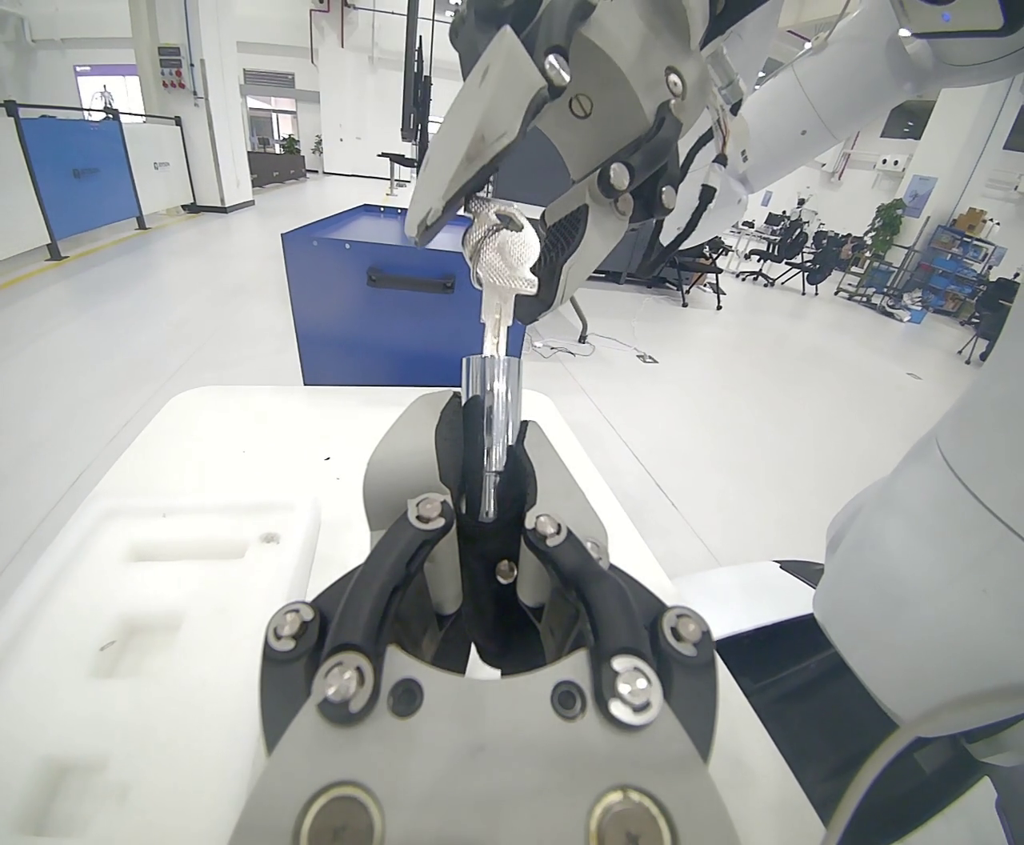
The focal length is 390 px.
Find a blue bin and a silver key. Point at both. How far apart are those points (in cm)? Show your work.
Blue bin: pixel (374, 306), depth ~ 64.0 cm
Silver key: pixel (501, 255), depth ~ 11.1 cm
Offset across the image ~ 25.1 cm
Depth offset = 64.0 - 11.1 = 52.9 cm
Total distance = sqrt(offset across the image**2 + depth offset**2) = sqrt(25.1**2 + 52.9**2) = 58.6 cm
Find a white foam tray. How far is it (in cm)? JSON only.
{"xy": [120, 576], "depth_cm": 28.7}
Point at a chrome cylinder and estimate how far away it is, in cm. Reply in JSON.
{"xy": [493, 390], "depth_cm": 11.4}
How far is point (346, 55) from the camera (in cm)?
542.4
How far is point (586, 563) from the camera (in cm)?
7.9
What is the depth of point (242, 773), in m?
0.192
